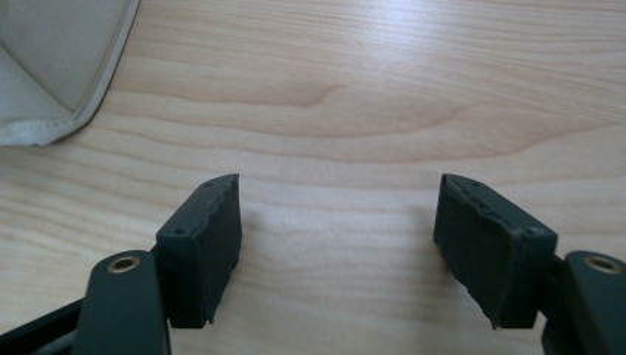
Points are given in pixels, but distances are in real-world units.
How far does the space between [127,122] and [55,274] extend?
59 millimetres

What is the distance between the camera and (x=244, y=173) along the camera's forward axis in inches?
4.57

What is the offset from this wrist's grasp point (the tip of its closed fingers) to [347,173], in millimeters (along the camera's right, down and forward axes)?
(4, -10, 3)

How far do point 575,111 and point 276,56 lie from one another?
12.4 centimetres

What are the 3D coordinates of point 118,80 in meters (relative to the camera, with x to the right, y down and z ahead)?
(-0.082, -0.042, 0.135)

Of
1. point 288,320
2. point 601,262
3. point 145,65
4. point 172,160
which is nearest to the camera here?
point 601,262

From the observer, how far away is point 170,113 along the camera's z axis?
0.13 meters

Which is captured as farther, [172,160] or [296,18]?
[296,18]

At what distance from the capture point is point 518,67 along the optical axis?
0.14 metres

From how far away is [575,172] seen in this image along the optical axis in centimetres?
11.6

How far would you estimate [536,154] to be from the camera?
0.12 meters

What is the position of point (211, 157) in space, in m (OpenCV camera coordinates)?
(-0.037, -0.008, 0.119)

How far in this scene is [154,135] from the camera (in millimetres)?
123

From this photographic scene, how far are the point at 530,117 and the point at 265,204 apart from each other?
0.11 m

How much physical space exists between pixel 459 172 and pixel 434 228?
2.5 centimetres

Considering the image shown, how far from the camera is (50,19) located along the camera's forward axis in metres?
0.10

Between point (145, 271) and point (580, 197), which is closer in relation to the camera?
point (145, 271)

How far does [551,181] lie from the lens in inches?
4.49

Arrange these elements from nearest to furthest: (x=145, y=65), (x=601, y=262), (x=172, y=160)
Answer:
1. (x=601, y=262)
2. (x=172, y=160)
3. (x=145, y=65)

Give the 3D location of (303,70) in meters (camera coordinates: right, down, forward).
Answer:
(-0.003, -0.046, 0.137)

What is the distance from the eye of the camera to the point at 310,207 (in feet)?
0.36

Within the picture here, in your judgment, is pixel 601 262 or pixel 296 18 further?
pixel 296 18

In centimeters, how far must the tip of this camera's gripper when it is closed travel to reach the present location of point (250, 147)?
3.9

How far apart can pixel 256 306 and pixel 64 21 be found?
4.33 inches

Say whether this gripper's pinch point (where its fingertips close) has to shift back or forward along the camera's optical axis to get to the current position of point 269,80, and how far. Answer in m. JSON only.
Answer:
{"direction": "forward", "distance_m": 0.022}

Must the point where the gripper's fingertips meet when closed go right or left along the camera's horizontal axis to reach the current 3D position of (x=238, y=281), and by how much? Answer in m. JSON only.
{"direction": "left", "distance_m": 0.032}
